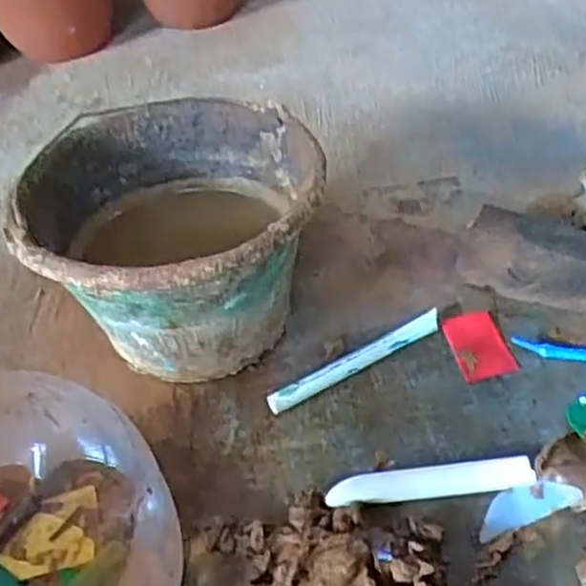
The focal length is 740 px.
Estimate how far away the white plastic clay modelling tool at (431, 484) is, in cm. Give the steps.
Edge pixels: (326, 494), (534, 470)
Actual span across the line of sight ≈ 15.3 cm
Span in pixels = √((534 − 326)² + (494 − 470)²) = 209 px
Depth = focal length × actual span ÷ span in pixels = 740 × 15.3 ÷ 209 = 54.2 cm
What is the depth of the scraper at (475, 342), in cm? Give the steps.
Edge pixels: (462, 313), (494, 377)
Actual span across the line of sight ≈ 6.2 cm
Span in pixels = √((494 − 462)² + (377 − 313)²) = 72 px
Depth = focal length × actual span ÷ span in pixels = 740 × 6.2 ÷ 72 = 63.7 cm
